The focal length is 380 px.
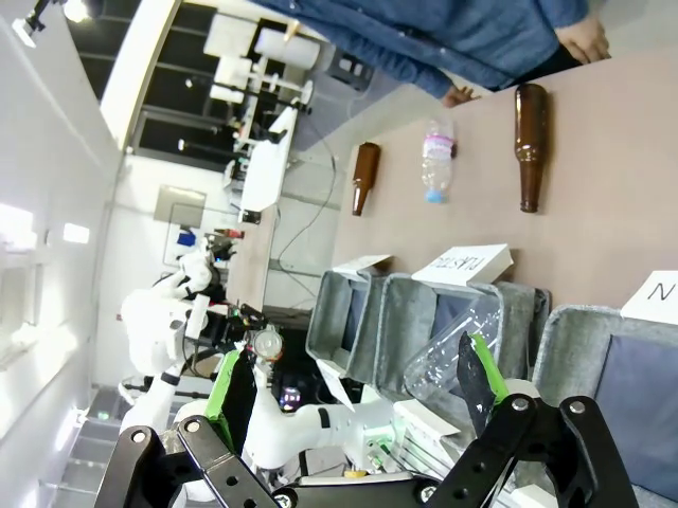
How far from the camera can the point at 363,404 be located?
93.9 cm

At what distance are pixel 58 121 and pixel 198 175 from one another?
305.1cm

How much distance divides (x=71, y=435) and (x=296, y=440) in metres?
3.96

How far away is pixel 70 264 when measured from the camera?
3.43m

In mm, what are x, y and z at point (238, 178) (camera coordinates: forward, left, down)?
(5384, 1453, -1193)

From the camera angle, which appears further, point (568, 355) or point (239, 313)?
point (239, 313)

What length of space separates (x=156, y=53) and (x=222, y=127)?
63.52 inches

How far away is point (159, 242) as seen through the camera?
5228mm

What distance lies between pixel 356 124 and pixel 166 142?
3.49 metres

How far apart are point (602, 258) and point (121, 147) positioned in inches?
231.97

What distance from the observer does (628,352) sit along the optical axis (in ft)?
1.12

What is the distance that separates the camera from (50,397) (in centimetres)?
280.4

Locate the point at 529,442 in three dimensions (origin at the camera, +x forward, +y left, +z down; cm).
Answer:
(9.1, -5.3, 5.1)

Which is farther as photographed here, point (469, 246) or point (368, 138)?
point (368, 138)

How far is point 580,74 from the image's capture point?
440 mm

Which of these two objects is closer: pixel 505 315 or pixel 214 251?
pixel 505 315

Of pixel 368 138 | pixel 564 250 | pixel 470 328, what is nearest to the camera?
pixel 564 250

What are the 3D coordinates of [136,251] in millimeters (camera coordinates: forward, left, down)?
(5096, 2957, -136)

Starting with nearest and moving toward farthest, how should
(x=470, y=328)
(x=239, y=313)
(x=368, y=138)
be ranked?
(x=470, y=328), (x=239, y=313), (x=368, y=138)

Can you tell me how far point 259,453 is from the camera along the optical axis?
842 mm

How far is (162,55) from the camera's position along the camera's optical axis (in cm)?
480.1

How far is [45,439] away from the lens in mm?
2529

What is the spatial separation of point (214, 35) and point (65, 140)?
2944mm
